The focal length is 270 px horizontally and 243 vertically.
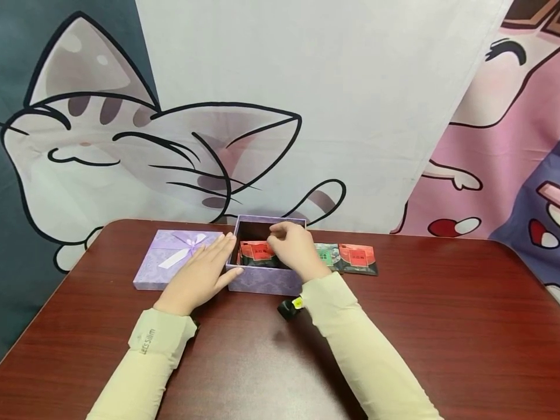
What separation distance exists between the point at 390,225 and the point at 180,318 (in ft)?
1.72

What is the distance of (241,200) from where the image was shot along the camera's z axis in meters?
0.62

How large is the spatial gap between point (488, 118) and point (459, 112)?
2.29 inches

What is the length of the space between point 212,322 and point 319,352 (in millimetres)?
192

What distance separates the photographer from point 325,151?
528 mm

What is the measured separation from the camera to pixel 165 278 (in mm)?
516

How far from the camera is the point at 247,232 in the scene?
59.9cm

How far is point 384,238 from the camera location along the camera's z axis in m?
0.69

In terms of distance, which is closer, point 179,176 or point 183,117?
point 183,117

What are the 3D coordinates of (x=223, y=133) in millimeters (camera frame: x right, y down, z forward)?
(-106, -158, 503)

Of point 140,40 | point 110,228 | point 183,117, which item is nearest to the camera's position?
point 140,40

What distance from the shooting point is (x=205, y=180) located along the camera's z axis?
58.2cm

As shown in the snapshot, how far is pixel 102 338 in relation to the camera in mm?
447

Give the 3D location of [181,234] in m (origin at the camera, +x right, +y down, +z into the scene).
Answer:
(-0.222, 0.061, 0.601)

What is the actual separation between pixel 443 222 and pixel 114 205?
77.8 centimetres

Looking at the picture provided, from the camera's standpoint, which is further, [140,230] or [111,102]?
[140,230]

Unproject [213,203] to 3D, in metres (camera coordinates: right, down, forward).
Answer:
(-0.157, -0.018, 0.633)

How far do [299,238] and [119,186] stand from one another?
16.85 inches

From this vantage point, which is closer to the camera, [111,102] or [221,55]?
[221,55]

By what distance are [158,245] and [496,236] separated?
0.80 meters

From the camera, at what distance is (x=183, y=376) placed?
0.41m

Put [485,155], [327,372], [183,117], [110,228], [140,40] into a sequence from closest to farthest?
[140,40] → [327,372] → [183,117] → [485,155] → [110,228]

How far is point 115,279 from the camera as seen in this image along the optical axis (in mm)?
544
